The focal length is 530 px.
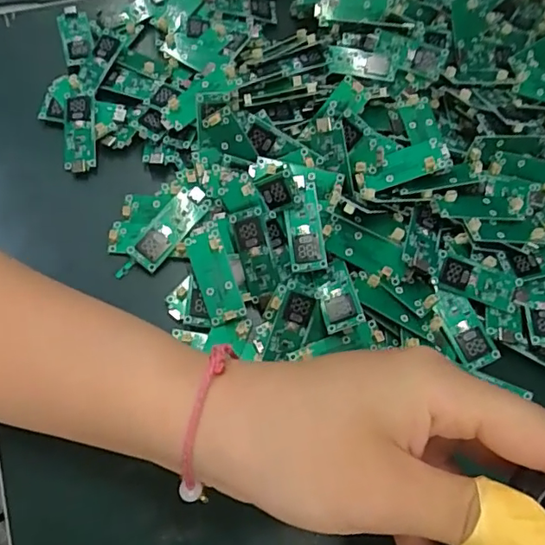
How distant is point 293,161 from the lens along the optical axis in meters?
0.28

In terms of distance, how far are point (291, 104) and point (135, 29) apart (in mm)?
126

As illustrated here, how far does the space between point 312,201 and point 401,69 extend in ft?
0.39

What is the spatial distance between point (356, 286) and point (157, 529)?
0.15m

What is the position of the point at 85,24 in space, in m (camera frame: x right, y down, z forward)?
(-0.122, -0.161, 0.346)

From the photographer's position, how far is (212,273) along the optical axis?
0.27 meters

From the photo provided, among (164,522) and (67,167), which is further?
(67,167)

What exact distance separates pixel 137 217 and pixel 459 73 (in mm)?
211

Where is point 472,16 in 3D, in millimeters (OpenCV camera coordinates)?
(123, -158, 327)

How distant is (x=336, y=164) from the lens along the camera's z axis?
28.9 centimetres

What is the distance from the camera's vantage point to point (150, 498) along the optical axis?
23.5 cm

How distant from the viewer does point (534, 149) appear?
0.30 metres

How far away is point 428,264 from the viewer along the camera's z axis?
267 millimetres

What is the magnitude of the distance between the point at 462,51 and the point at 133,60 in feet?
0.67

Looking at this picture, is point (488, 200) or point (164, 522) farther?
point (488, 200)

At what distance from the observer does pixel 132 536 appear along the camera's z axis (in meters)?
0.23

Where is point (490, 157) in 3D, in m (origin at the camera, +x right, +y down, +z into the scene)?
(0.123, -0.065, 0.301)

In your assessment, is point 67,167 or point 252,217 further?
point 67,167

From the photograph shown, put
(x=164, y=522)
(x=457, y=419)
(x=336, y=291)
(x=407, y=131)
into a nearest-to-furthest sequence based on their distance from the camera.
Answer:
1. (x=457, y=419)
2. (x=164, y=522)
3. (x=336, y=291)
4. (x=407, y=131)

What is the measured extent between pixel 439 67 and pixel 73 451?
0.962 ft

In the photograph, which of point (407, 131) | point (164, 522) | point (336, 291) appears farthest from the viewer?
point (407, 131)

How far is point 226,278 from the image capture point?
0.27 metres

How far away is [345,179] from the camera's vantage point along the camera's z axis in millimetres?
288
